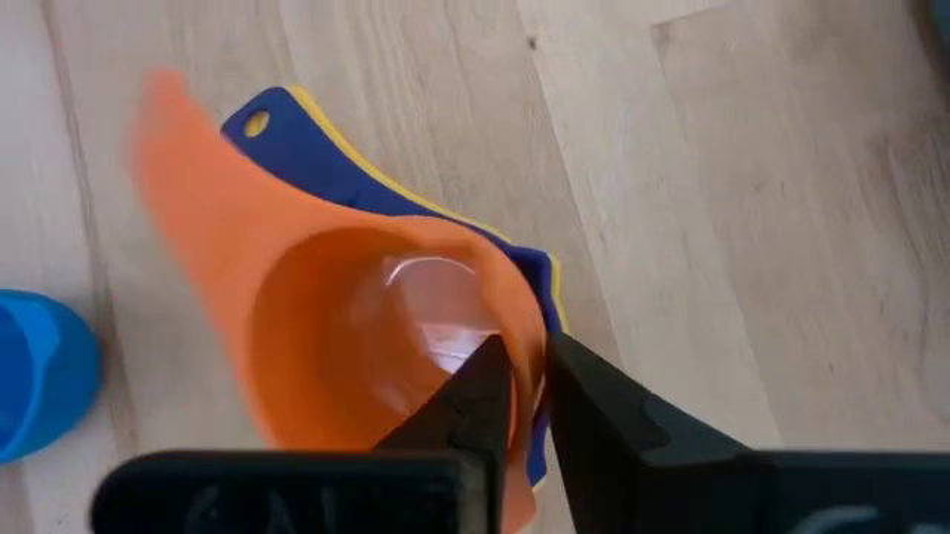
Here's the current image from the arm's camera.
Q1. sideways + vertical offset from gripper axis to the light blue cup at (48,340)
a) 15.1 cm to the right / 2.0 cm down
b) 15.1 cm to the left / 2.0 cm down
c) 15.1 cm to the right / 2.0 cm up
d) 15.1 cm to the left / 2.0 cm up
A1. b

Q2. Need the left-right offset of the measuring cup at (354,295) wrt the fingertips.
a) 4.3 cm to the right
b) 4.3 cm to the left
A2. b

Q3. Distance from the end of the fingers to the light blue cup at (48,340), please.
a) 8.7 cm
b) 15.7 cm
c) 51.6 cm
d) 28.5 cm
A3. b

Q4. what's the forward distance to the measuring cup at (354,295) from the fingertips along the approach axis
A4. 2.1 cm.

